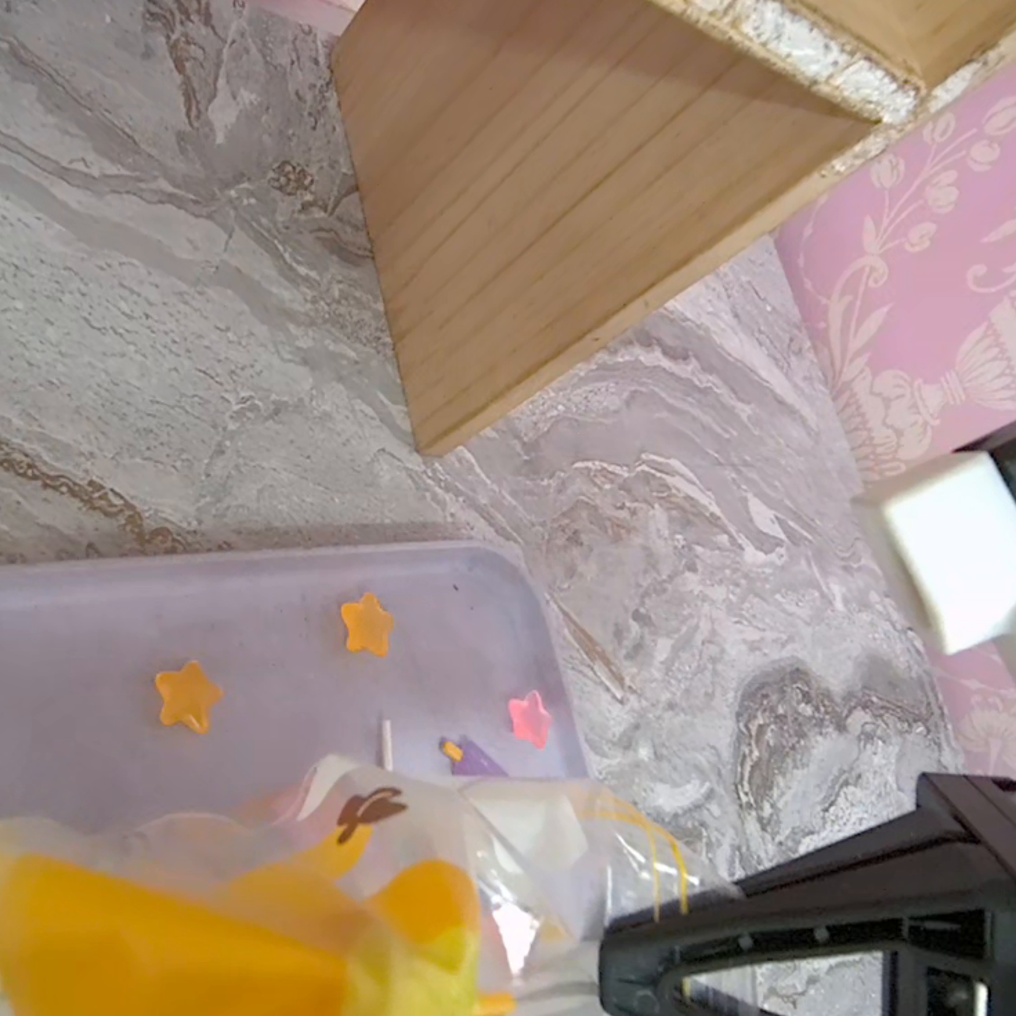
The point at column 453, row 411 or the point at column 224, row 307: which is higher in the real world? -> It's the point at column 453, row 411.
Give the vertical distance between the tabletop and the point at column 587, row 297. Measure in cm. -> It's 10.1 cm up.
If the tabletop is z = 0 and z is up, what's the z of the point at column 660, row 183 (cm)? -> It's 13.9 cm up.
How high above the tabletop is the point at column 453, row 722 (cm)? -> It's 0.0 cm up.
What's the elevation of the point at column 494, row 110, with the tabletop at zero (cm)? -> Its height is 8.4 cm.
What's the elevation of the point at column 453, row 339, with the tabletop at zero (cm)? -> Its height is 3.5 cm.
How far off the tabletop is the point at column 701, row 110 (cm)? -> It's 16.0 cm up.
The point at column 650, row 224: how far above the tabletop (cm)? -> Its height is 13.2 cm.
